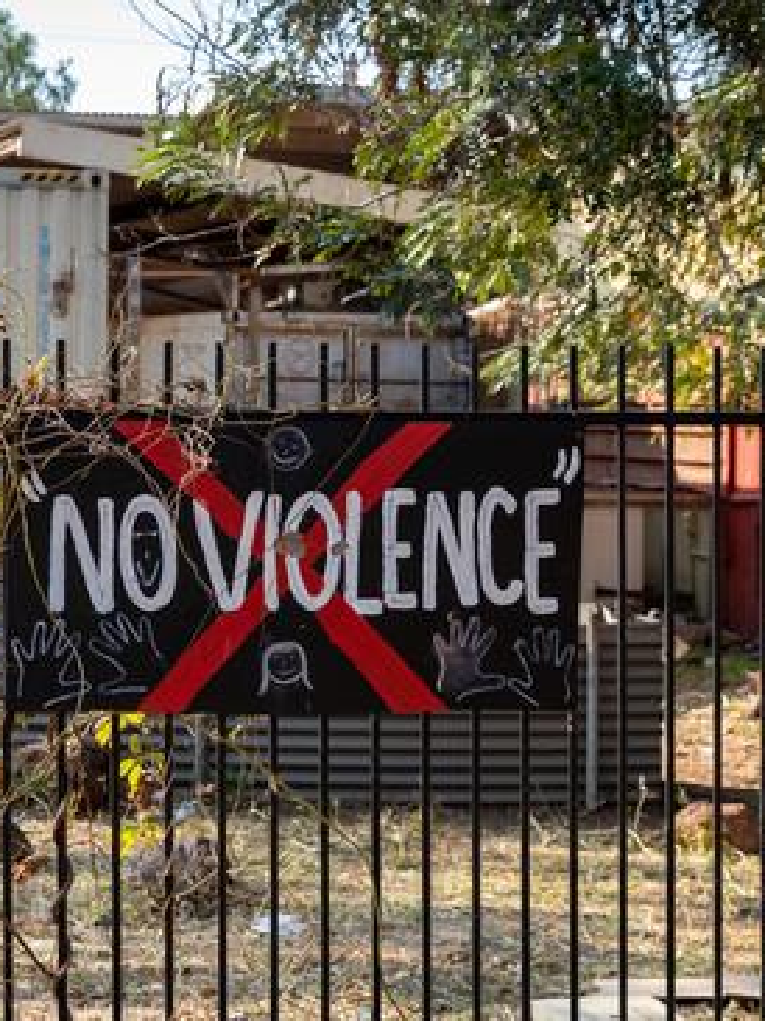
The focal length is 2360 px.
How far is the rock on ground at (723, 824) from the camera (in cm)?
992.2
